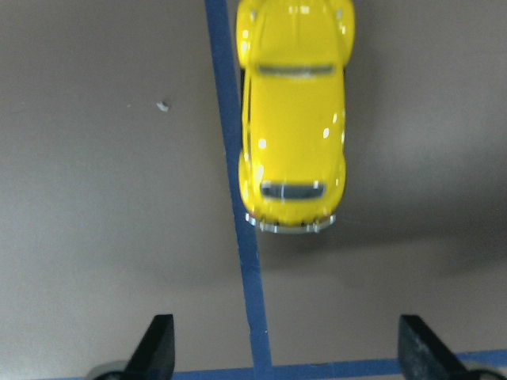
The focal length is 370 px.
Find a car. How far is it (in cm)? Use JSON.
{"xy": [295, 43], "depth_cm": 13.5}
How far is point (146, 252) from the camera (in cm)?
19.0
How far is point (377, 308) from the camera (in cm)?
18.8
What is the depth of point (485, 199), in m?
0.17
